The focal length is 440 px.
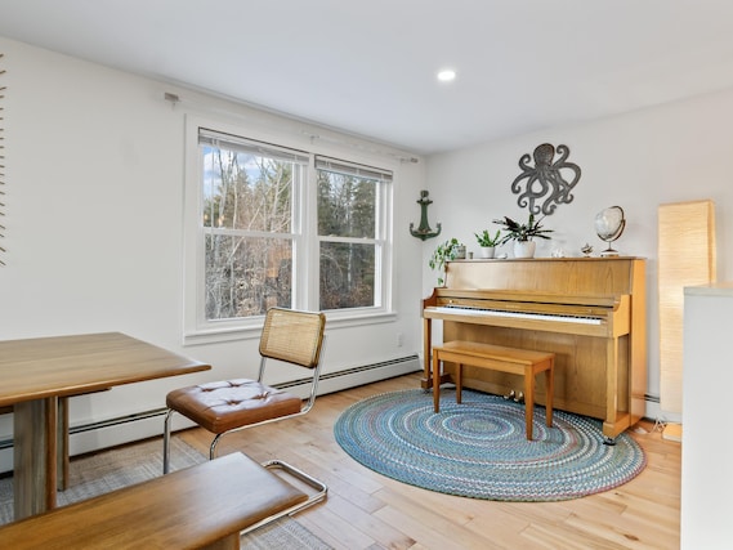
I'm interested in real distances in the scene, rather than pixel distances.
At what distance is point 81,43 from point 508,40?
2.14 meters

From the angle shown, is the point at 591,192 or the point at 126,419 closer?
the point at 126,419

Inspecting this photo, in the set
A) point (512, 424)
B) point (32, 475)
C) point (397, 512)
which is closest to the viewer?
point (32, 475)

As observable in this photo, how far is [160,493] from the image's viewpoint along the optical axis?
110 centimetres

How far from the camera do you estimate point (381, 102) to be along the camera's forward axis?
2999mm

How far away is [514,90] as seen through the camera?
2.78 metres

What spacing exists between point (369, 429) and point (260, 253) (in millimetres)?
1484

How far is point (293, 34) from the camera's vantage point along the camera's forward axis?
214 cm

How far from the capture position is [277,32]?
214 centimetres

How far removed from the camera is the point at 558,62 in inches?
93.8

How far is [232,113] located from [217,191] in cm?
53

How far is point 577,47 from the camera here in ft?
7.26

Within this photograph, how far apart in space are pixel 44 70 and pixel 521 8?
2397 mm

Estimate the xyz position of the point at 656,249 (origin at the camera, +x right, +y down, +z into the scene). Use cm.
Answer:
(196, -17, 298)

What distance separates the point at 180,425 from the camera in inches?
112

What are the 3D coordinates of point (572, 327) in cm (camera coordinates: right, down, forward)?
(128, 33, 275)

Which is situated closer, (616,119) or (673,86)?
(673,86)

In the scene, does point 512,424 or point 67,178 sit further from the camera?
point 512,424

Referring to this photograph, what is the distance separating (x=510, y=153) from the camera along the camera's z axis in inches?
148

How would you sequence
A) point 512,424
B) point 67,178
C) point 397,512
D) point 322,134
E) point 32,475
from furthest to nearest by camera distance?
point 322,134 → point 512,424 → point 67,178 → point 397,512 → point 32,475

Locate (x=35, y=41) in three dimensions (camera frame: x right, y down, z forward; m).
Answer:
(-1.68, -1.18, 2.27)

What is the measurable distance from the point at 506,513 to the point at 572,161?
2.61m

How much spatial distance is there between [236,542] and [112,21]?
2.25 meters
